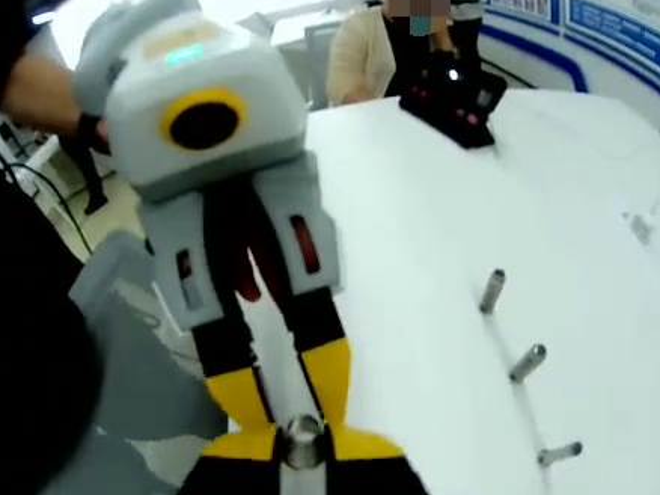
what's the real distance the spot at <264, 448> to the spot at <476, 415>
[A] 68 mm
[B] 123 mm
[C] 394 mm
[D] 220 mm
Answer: D
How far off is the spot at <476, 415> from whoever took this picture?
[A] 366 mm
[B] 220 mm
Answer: B
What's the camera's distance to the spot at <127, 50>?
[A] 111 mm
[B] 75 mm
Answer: B
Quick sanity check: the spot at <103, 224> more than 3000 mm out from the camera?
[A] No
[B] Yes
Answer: A
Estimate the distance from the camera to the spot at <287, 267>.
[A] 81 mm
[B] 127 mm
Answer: B
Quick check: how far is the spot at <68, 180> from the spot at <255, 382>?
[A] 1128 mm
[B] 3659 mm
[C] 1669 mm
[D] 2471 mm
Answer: B
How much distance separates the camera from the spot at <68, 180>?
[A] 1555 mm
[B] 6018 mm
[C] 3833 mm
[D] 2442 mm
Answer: D
